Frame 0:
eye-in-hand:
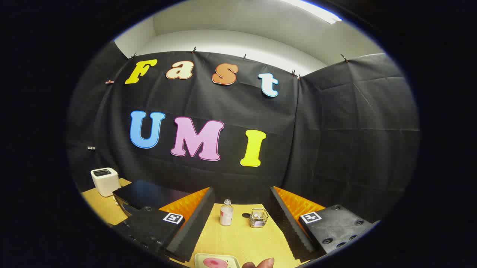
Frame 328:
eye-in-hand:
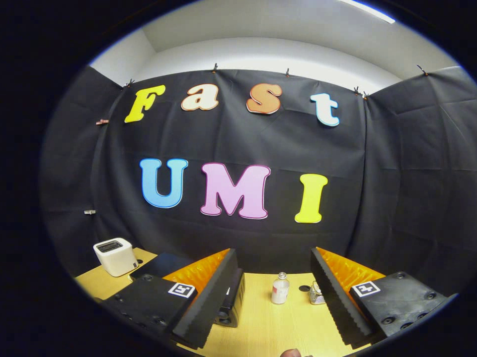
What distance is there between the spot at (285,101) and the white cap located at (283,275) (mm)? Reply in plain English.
Roughly 1001 millimetres.

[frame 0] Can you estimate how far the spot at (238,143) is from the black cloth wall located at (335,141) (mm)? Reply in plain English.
Estimated: 703 millimetres.

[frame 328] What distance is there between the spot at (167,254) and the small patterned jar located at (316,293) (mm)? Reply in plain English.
About 615 millimetres apart.

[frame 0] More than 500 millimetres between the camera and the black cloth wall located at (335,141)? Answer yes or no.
yes

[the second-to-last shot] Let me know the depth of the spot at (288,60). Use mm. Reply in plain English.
About 1039 millimetres from the camera.

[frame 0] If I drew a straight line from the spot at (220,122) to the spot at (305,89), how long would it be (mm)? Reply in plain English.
About 869 millimetres, straight-line.

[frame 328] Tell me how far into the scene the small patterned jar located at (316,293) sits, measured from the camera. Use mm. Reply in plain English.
Roughly 403 millimetres.

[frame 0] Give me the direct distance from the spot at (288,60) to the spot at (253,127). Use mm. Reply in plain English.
They're about 1037 millimetres apart.

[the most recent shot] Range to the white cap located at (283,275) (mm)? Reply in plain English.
Estimated at 446 millimetres.

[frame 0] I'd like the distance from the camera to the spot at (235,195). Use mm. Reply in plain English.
It's about 856 millimetres away.

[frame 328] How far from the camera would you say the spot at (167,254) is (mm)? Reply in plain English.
561 millimetres from the camera.

